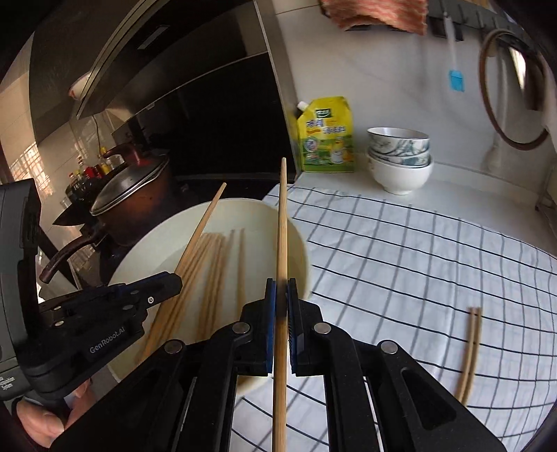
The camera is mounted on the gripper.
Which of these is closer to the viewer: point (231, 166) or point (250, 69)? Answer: point (250, 69)
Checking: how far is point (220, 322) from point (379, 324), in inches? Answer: 7 in
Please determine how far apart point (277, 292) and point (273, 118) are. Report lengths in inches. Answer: 15 in
